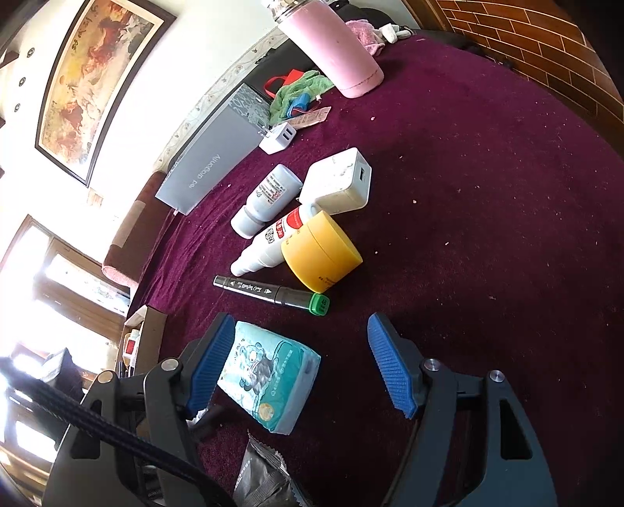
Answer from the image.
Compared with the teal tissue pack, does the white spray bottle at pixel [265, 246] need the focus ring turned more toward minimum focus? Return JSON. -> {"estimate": "no"}
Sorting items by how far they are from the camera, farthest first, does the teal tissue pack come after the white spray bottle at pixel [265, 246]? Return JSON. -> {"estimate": "yes"}
